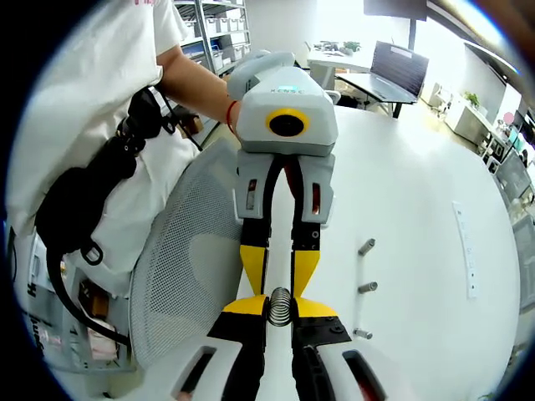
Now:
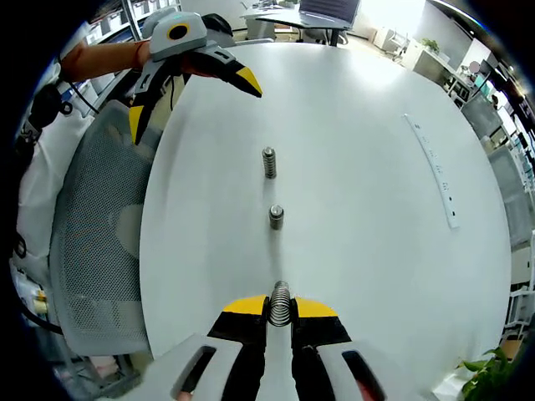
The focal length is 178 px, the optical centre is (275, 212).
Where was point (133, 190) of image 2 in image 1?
[226, 229]
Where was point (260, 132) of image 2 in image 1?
[346, 204]
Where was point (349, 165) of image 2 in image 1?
[405, 239]
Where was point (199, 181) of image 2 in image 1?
hidden
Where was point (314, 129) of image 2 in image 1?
[384, 206]
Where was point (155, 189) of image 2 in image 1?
hidden
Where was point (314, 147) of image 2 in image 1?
[383, 223]
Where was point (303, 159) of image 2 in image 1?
[376, 232]
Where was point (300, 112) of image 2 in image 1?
[374, 189]
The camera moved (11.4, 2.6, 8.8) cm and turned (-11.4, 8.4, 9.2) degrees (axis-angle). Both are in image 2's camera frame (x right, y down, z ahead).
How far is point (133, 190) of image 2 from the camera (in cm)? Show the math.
Same point in image 1: (226, 229)
Lens distortion: too large to triangulate
Estimated depth ≈ 24.9 cm
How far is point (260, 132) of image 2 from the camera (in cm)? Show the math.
Same point in image 1: (346, 204)
Lens distortion: too large to triangulate
Estimated depth ≈ 27.8 cm
